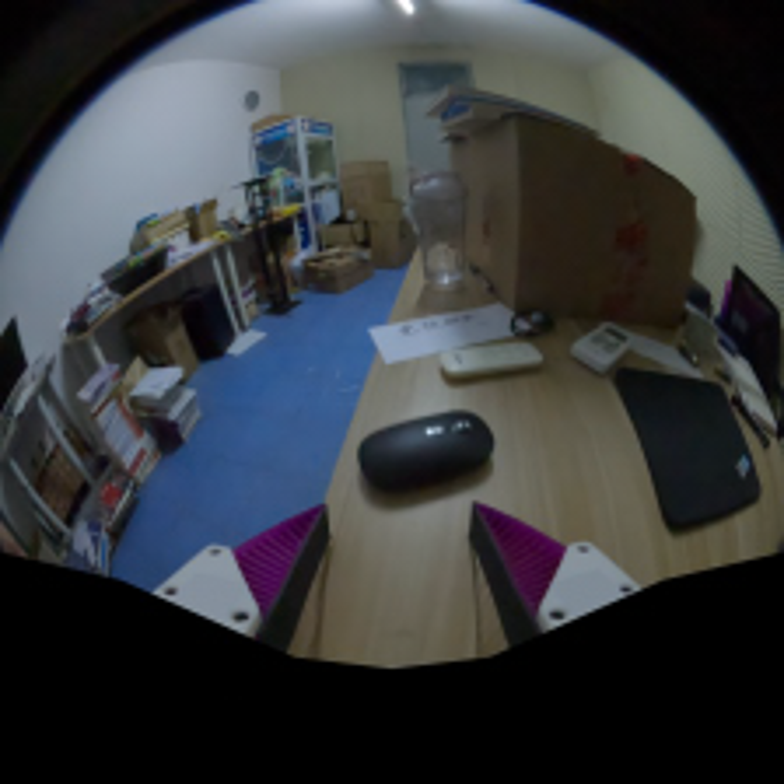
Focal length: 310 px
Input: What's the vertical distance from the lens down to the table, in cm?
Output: 19.4
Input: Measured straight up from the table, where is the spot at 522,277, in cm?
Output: 6.3
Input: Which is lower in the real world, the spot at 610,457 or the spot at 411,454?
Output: spot at 610,457
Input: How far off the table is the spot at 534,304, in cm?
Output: 2.0
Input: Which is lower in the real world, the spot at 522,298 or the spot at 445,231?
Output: spot at 522,298
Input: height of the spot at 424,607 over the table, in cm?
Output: 0.0
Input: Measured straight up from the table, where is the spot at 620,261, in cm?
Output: 11.1
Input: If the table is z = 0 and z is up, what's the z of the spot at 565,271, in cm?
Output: 7.9
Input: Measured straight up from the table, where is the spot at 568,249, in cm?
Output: 11.3
